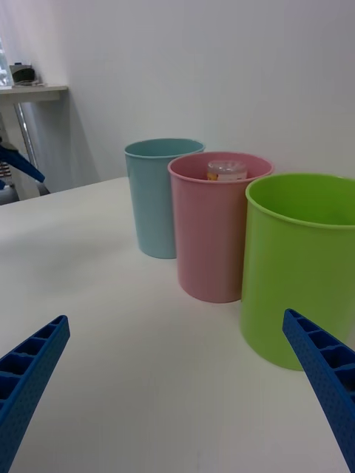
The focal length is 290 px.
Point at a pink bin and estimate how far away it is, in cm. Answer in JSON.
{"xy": [210, 227], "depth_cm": 40.0}
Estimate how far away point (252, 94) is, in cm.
52.8
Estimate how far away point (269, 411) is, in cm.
32.0
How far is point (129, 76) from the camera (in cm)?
87.8
